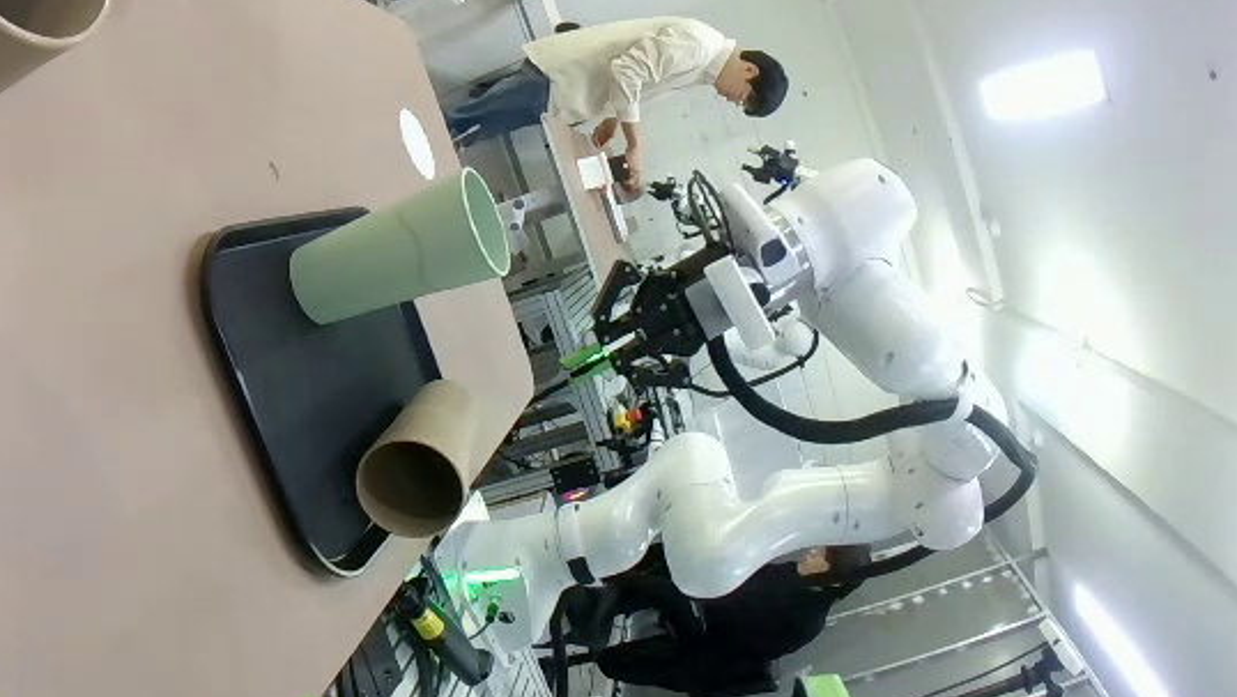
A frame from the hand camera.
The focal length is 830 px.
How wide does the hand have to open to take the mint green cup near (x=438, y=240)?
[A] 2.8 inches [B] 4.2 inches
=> A
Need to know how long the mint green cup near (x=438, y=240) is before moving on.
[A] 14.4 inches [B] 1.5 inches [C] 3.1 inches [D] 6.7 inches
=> D
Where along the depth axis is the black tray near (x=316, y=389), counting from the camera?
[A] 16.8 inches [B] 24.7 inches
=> B
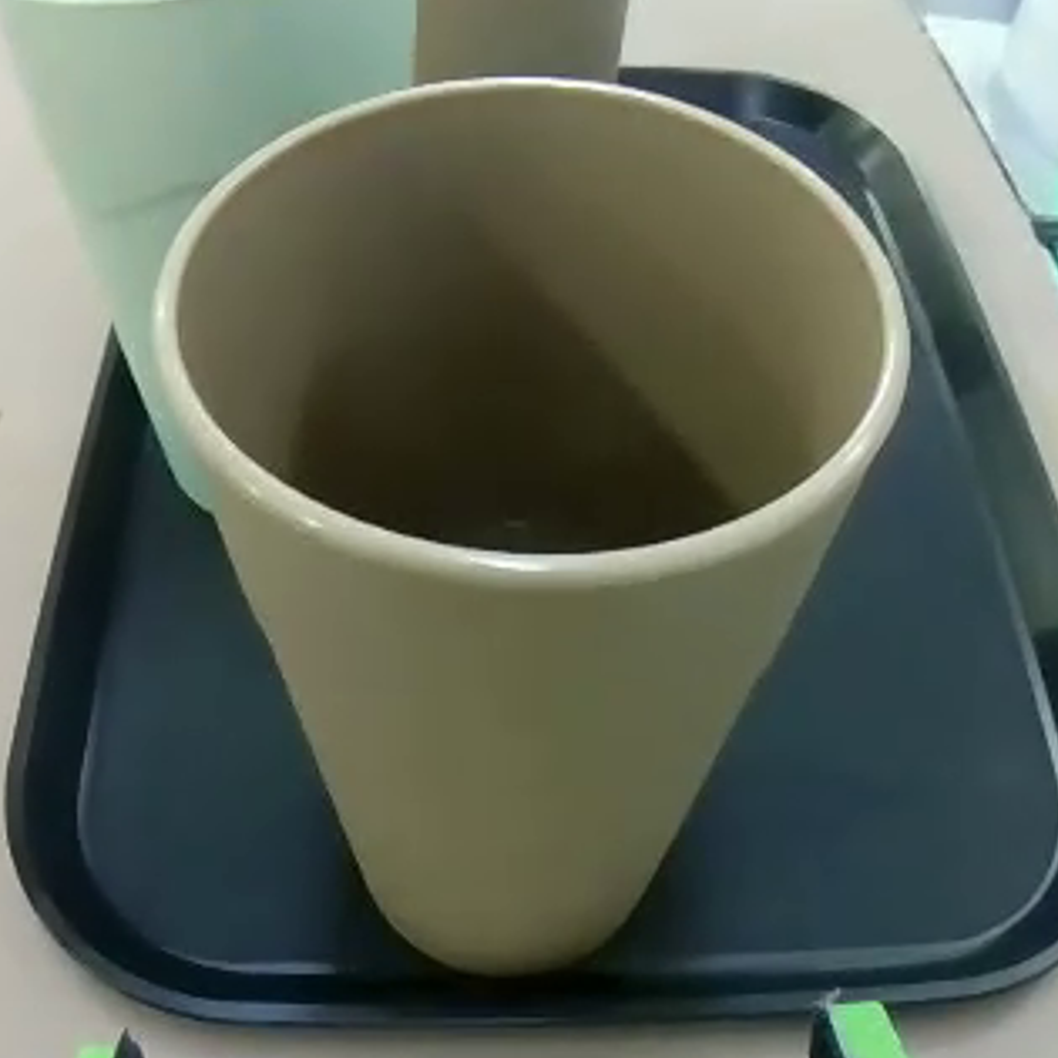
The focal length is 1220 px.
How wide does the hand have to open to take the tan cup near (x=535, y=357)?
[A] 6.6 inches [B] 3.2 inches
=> B
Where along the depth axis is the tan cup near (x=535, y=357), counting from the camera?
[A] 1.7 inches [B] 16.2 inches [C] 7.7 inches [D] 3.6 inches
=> C
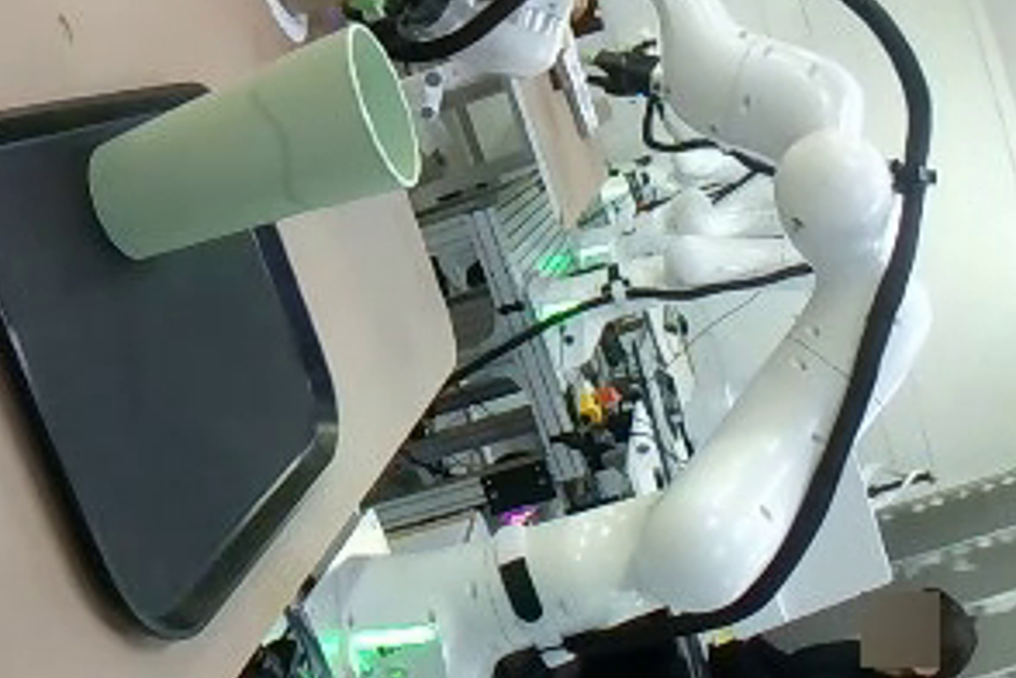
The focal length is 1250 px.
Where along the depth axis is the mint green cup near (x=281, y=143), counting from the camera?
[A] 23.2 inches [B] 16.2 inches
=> A
